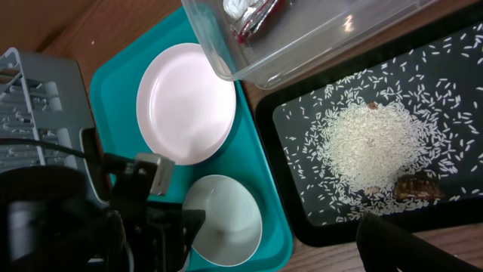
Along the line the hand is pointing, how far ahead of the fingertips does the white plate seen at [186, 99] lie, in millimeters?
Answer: Roughly 309 millimeters.
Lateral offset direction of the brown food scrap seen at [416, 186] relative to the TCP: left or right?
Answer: I'm going with right.
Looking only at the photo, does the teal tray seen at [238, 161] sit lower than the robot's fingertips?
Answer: No.
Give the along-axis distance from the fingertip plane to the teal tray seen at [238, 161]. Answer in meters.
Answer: 0.240 meters forward.
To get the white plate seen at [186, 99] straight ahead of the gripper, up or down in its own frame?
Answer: In the gripper frame, pointing straight at the white plate seen at [186, 99] requires the gripper to move down.
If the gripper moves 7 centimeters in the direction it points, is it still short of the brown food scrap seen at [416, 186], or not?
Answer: Yes
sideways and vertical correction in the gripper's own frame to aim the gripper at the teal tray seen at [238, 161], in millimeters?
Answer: The in-plane displacement from the gripper axis to the teal tray seen at [238, 161] amounts to 2 millimeters left and 113 millimeters down.
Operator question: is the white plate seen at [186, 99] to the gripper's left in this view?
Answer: Yes
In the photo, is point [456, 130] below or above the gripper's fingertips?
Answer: Point [456, 130] appears above the gripper's fingertips in the photo.
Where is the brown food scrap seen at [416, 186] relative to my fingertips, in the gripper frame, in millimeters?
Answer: Shift 186 millimeters right, 83 millimeters down and 139 millimeters forward.
